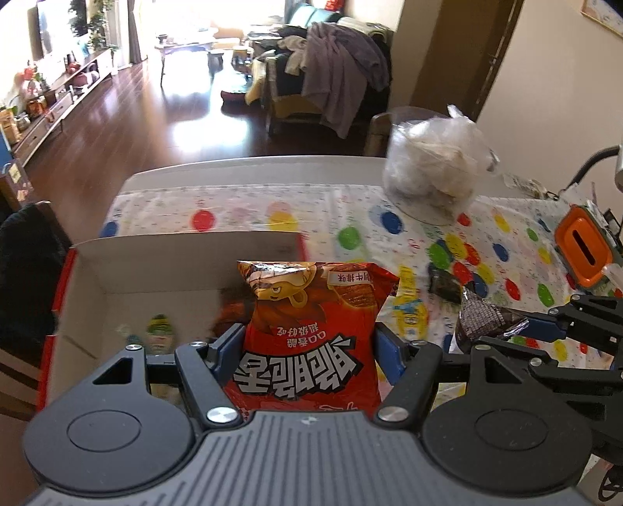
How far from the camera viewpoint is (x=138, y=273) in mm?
321

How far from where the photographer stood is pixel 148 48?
306.9 cm

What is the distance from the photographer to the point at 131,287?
13.33 inches

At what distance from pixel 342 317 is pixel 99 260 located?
310 millimetres

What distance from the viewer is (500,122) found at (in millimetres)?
947

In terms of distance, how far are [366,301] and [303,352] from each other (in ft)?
0.13

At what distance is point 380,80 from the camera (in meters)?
1.61

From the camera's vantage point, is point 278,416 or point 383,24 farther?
point 383,24

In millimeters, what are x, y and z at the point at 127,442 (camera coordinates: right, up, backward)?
(-39, -39, -45)

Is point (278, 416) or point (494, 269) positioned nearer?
point (278, 416)

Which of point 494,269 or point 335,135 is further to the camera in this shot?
point 335,135

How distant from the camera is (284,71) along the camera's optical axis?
153.4cm

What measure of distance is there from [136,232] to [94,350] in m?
0.21

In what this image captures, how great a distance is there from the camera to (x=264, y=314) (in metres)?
0.14

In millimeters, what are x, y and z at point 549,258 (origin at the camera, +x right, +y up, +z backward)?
(577, 2, -519)

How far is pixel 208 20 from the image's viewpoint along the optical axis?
9.431 ft

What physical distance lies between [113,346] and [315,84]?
1.75m

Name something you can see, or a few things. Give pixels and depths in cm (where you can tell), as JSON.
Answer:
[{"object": "cardboard box", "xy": [187, 243], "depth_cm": 30.2}, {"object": "clear container", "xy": [432, 171]}, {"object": "snack bag", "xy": [312, 323], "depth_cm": 13.7}, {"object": "small packet", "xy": [409, 308], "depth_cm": 39.0}, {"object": "bench", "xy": [241, 212], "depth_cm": 46.6}]
